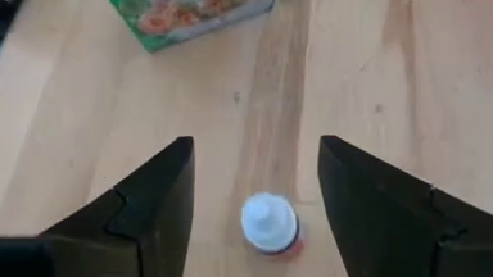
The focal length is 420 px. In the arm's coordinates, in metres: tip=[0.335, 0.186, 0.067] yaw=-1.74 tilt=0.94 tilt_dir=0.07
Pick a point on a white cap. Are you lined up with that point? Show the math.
White cap: pixel (270, 225)
Going straight down, the gripper lands at: (283, 193)
Gap right in the image ≈ -0.003 m
Gap up in the image ≈ -0.011 m
Image right, in the arm's axes = (cos(yaw), sin(yaw)) = (cos(-1.74), sin(-1.74)) = (-0.168, -0.986)
Image up, in the arm's axes = (-sin(yaw), cos(yaw)) = (0.986, -0.168)
Move = gap right × image right + gap up × image up = -0.003 × (-0.168, -0.986) + (-0.011) × (0.986, -0.168) = (-0.010, 0.005) m
Goal = tip + move = (0.335, 0.186) + (-0.010, 0.005) = (0.325, 0.191) m
Length of the move = √((-0.010)² + 0.005²) = 0.011 m
Lined up (within 0.02 m)? 0.011 < 0.02, so yes
